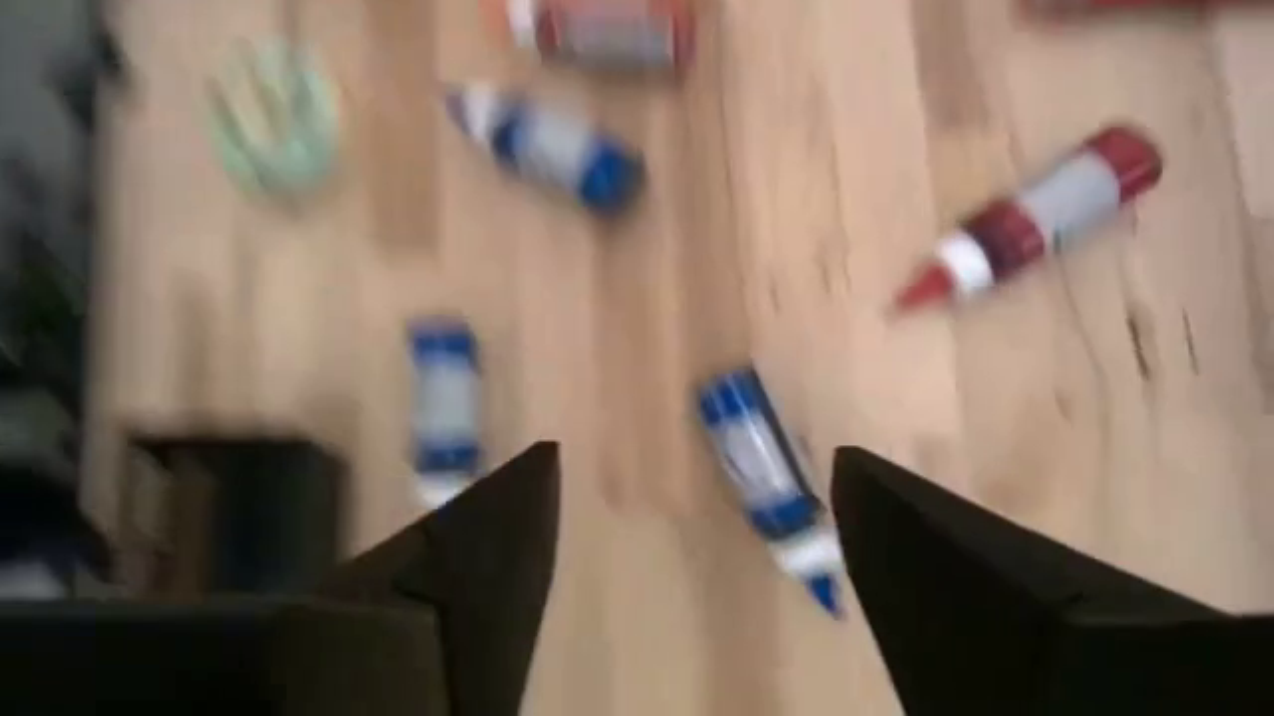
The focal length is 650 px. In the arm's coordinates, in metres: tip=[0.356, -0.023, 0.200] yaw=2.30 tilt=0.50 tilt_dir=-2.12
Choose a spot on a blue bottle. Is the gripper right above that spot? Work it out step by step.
Blue bottle: at (737, 410)
Where the gripper would land: (725, 452)
Offset right in the image ≈ 0.005 m
Offset up in the image ≈ 0.018 m
Image right, in the arm's axes = (cos(yaw), sin(yaw)) = (cos(2.30), sin(2.30)) = (-0.666, 0.746)
Image up, in the arm's axes = (-sin(yaw), cos(yaw)) = (-0.746, -0.666)
Move = offset right × image right + offset up × image up = 0.005 × (-0.666, 0.746) + 0.018 × (-0.746, -0.666) = (-0.017, -0.008) m
New position = tip + move = (0.356, -0.023) + (-0.017, -0.008) = (0.339, -0.031) m
Length of the move = √((-0.017)² + (-0.008)²) = 0.019 m
Lined up (within 0.02 m)? 0.019 < 0.02, so yes
